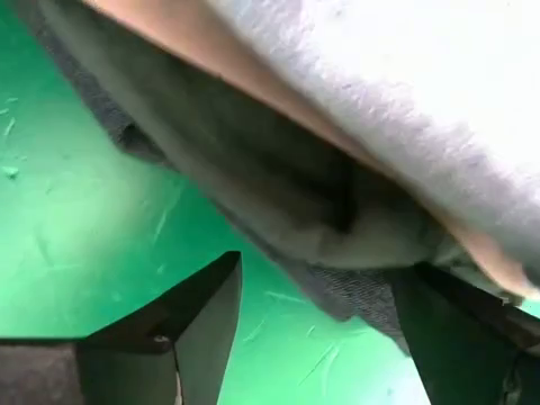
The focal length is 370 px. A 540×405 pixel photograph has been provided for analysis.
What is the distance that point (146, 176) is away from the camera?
0.13 meters

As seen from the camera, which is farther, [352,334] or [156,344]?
[352,334]

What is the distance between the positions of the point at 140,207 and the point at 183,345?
7.8cm

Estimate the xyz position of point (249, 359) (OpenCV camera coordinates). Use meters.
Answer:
(-0.008, 0.060, 0.138)

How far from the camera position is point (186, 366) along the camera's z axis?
0.206 feet

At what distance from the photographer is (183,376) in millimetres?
62

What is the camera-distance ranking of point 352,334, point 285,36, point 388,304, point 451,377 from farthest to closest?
1. point 352,334
2. point 388,304
3. point 451,377
4. point 285,36

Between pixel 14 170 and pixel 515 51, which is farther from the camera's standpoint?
pixel 14 170

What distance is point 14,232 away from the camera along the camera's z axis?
115 mm

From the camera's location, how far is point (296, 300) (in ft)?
0.48

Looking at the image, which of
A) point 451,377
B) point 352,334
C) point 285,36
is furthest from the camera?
point 352,334

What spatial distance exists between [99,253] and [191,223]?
0.03m

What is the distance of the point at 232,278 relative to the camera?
8.9cm

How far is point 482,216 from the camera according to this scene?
5.8cm

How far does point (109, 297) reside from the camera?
4.85 inches

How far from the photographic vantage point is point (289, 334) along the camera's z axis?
0.14m

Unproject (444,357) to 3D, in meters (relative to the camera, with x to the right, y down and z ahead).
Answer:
(0.036, 0.032, 0.075)

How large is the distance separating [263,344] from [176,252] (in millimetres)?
49

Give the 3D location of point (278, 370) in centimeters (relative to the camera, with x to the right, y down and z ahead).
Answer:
(0.3, 6.6, 14.1)

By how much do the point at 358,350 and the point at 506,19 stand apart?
13.5 centimetres

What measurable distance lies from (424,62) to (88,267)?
11.6 centimetres

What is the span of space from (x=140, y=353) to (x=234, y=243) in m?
0.09

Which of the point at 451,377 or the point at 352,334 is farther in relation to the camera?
the point at 352,334
